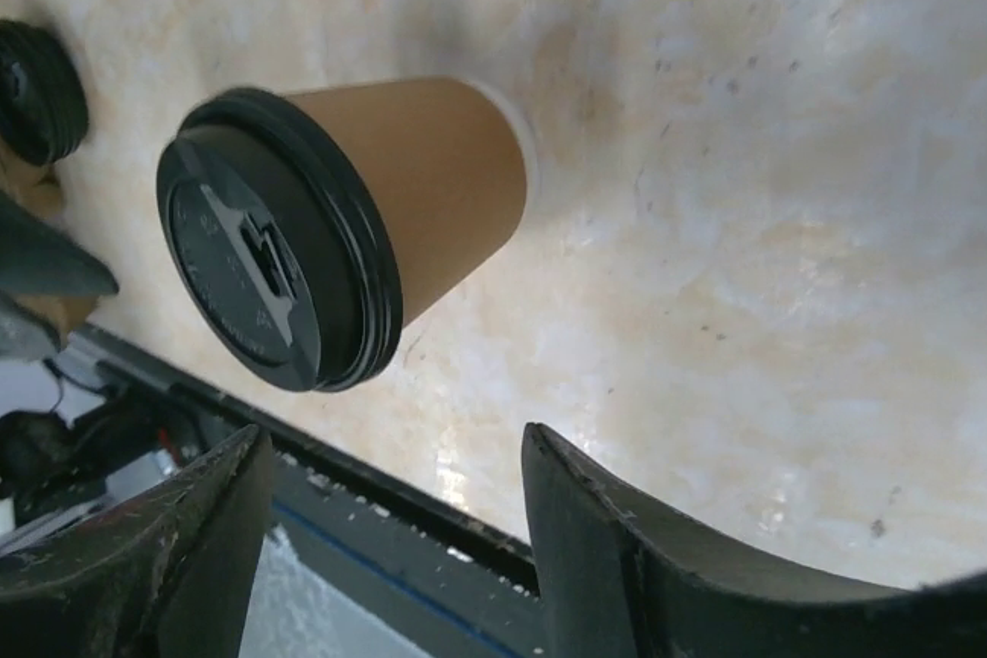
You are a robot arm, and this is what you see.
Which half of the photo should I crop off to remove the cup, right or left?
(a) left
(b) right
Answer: a
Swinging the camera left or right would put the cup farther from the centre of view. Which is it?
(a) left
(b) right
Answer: b
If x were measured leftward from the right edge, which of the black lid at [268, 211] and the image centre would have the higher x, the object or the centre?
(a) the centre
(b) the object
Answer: b
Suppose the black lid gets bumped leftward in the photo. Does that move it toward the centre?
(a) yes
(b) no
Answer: b
